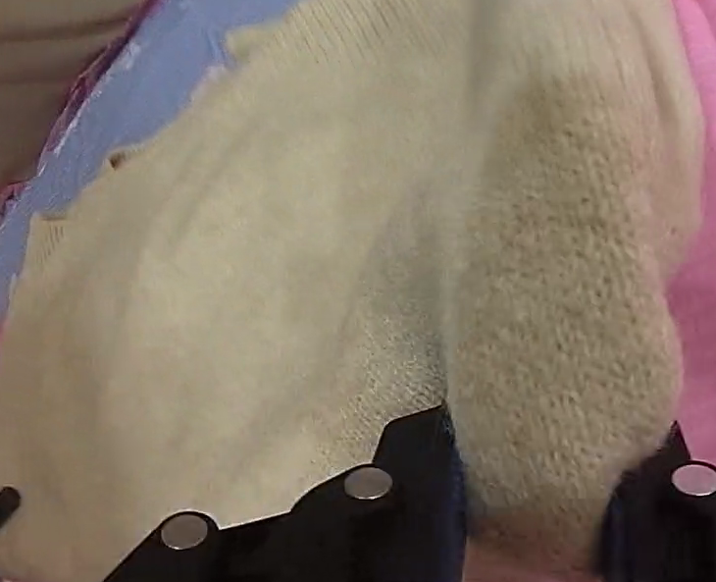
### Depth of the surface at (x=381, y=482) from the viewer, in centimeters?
Its depth is about 8.8 cm.

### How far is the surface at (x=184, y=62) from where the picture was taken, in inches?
The surface at (x=184, y=62) sits about 15.2 in away.

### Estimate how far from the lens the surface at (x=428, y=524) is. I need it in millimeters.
Approximately 81 mm.

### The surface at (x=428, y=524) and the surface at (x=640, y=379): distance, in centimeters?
Looks like 3.9 cm.

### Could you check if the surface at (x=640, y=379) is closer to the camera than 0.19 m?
Yes

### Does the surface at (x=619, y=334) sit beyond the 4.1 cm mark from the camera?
Yes

